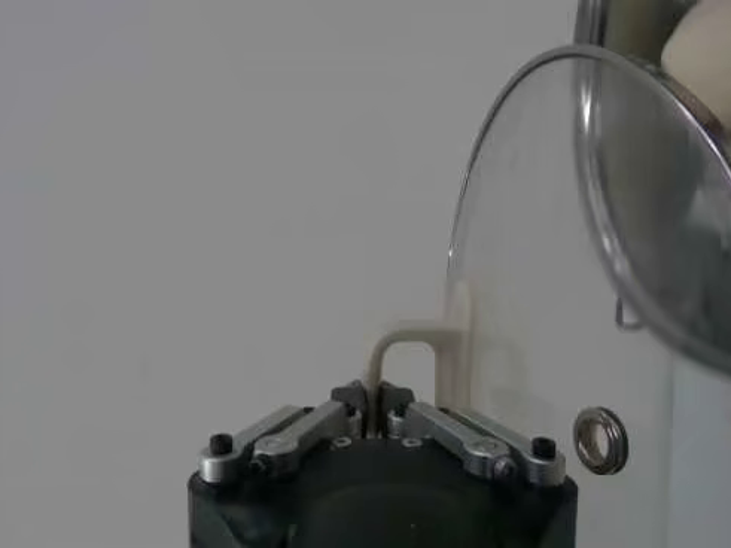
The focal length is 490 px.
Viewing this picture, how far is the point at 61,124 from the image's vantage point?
53.4 centimetres

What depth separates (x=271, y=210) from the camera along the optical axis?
1.743 ft

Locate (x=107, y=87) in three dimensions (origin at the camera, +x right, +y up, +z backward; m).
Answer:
(-0.287, 0.208, -0.529)

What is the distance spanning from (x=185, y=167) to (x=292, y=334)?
22.0 centimetres

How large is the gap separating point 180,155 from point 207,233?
0.090 metres

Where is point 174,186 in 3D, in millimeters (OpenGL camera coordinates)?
(-213, 97, -536)

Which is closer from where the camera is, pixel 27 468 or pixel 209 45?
pixel 209 45

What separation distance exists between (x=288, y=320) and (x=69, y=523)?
382mm

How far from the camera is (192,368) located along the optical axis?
1.823 ft

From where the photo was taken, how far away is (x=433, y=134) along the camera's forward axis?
0.525 m

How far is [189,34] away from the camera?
519 mm

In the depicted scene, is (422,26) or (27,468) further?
(27,468)

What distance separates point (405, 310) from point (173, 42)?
386 mm

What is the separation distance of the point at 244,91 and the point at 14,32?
27.5 centimetres

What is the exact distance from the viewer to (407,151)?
1.722 ft

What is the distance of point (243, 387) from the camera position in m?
0.554

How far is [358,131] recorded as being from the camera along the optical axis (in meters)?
0.520

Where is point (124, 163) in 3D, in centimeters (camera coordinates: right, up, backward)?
(-27.2, 12.5, -53.7)

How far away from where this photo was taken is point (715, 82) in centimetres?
25.1

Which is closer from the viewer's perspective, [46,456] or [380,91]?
[380,91]

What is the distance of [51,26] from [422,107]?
1.386 ft
